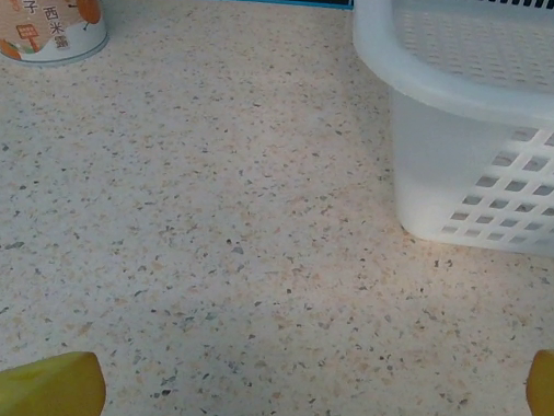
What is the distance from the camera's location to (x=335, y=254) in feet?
0.663

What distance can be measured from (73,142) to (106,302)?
0.367 ft

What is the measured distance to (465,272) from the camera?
0.196 metres

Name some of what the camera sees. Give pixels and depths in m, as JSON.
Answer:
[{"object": "white lattice basket", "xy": [470, 184], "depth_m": 0.160}, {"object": "orange-printed cup", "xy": [38, 2], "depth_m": 0.279}]

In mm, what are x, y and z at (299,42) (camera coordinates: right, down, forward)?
(18, -132, 343)

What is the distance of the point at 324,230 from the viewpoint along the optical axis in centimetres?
21.2

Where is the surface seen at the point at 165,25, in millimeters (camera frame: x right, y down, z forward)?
(-89, -147, 353)

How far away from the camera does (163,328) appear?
0.576 ft

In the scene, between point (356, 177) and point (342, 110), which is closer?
point (356, 177)

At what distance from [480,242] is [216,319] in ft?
0.414

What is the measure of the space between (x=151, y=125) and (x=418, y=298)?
0.183m

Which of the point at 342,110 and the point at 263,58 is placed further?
the point at 263,58

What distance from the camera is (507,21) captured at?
1.206 feet

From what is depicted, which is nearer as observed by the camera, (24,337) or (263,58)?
(24,337)

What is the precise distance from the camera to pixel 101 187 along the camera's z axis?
229mm

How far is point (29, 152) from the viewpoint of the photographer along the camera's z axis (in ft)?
0.806

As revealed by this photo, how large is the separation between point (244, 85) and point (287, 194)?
0.107 m

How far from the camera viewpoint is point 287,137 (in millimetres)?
260
